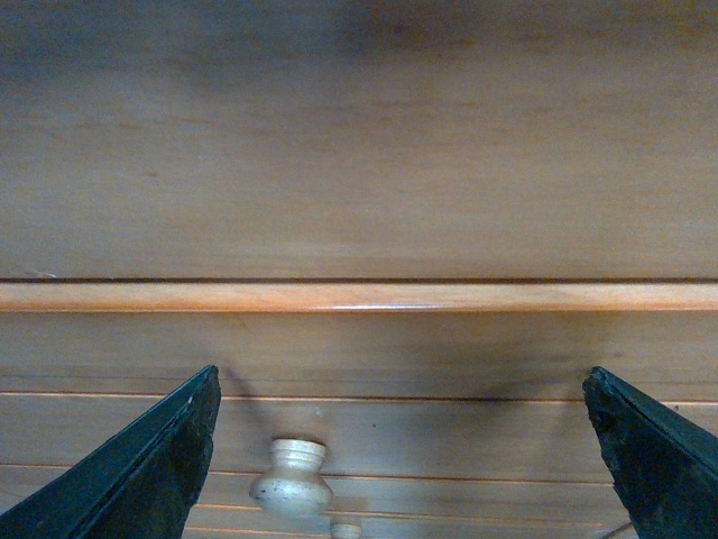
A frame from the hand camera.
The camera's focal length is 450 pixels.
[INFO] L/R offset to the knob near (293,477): left: 0.026 m
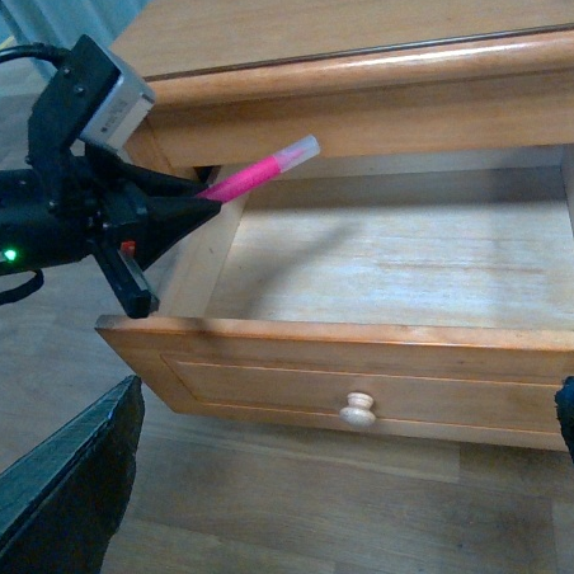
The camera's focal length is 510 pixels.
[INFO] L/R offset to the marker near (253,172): left: 0.041 m
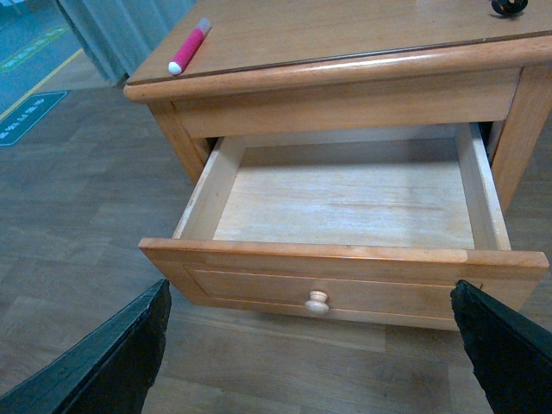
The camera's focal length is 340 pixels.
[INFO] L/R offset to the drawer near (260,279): left: 0.026 m
